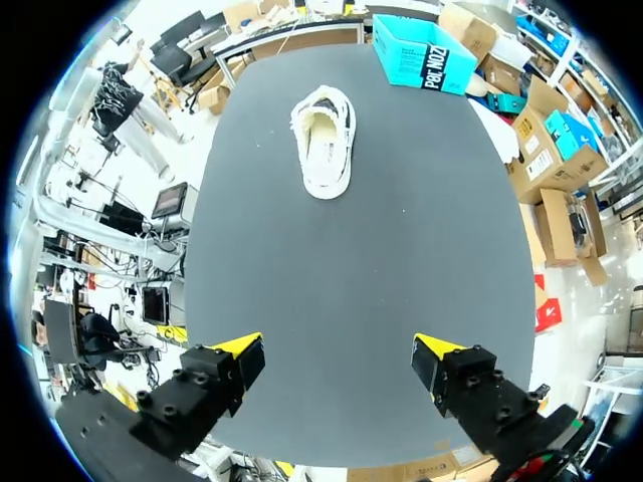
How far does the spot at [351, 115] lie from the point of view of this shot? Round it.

Its depth is about 14 inches.

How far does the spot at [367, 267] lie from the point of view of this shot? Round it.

Its depth is about 12 inches.

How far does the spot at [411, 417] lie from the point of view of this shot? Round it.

Its depth is about 10 inches.

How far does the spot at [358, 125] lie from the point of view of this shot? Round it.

Its depth is about 15 inches.

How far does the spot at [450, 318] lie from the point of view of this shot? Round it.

Its depth is about 11 inches.

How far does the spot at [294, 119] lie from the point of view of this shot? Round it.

Its depth is about 11 inches.

